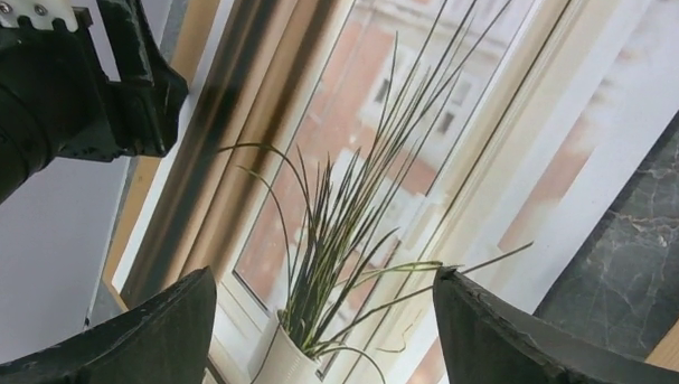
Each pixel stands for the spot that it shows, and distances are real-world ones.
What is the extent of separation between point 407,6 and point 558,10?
76mm

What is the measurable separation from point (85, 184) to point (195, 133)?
210mm

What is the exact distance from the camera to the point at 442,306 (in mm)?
138

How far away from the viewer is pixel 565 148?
7.61 inches

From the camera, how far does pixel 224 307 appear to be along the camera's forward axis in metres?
0.318

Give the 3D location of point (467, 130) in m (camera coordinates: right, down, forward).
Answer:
(0.057, -0.027, 0.222)

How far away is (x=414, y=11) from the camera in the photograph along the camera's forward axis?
248 mm

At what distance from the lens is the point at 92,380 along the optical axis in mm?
69

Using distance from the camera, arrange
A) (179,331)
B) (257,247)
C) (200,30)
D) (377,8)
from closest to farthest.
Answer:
(179,331), (377,8), (257,247), (200,30)

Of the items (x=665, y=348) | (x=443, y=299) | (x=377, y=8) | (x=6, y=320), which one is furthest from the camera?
(x=6, y=320)

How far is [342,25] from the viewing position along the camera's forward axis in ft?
0.915

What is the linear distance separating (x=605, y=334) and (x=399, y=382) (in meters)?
0.094

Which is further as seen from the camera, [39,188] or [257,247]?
[39,188]

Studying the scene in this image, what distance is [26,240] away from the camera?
479 millimetres

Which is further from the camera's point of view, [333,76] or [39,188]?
[39,188]

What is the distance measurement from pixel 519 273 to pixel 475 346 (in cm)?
10.2

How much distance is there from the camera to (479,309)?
0.106m

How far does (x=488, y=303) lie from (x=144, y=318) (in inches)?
2.96

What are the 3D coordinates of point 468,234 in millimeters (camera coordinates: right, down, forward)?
(57, 19, 215)

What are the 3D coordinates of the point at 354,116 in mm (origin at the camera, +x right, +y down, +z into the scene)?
(8, -40, 266)

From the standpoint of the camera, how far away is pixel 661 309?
165 millimetres

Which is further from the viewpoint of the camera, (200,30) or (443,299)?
(200,30)

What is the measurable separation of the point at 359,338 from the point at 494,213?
0.308ft
